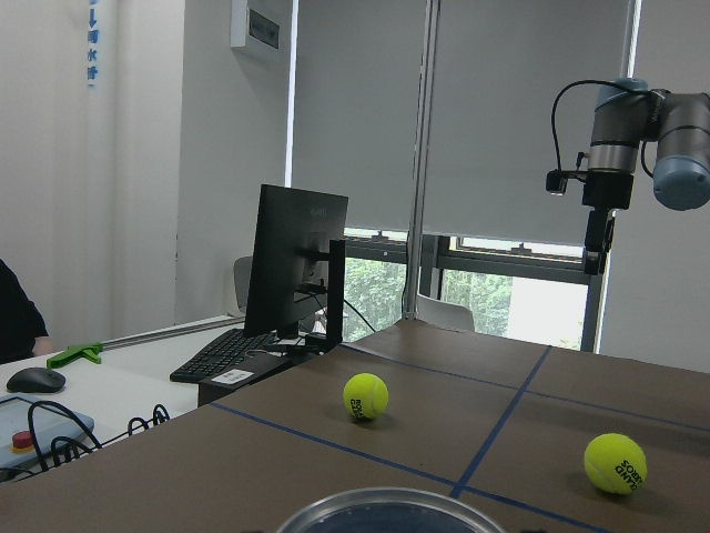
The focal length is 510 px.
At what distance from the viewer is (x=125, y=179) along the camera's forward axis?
8.021 feet

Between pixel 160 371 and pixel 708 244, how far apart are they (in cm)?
221.4

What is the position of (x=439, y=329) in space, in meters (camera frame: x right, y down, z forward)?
(0.230, 0.165, 1.400)

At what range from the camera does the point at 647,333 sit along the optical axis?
2306 millimetres

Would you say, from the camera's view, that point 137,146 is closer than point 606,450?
No

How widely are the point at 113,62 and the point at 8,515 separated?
2.38 metres

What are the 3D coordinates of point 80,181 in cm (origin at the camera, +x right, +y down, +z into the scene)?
(-134.5, -42.6, 251.8)

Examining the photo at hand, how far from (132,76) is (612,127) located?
7.270 ft

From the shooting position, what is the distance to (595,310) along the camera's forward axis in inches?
101.45

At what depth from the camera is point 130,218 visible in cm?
245.6

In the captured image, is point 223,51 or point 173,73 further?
point 223,51

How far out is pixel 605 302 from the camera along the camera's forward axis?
2399mm

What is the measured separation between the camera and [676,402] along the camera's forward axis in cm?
95.6

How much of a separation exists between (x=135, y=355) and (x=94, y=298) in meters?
1.40

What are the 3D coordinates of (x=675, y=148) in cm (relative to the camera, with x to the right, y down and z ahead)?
(46.9, -17.6, 75.2)

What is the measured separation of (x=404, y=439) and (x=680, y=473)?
36.6 cm

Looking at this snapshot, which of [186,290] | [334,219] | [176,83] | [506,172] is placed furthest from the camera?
[506,172]

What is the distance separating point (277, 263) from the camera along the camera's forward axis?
3.737 ft

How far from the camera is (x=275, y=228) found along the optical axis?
1.10 m

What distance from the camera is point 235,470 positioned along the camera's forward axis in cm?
60.9

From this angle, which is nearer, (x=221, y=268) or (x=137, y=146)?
(x=137, y=146)

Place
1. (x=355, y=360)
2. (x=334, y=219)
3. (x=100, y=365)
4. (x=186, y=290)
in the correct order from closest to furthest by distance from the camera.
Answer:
(x=355, y=360), (x=100, y=365), (x=334, y=219), (x=186, y=290)

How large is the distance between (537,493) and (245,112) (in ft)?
8.12
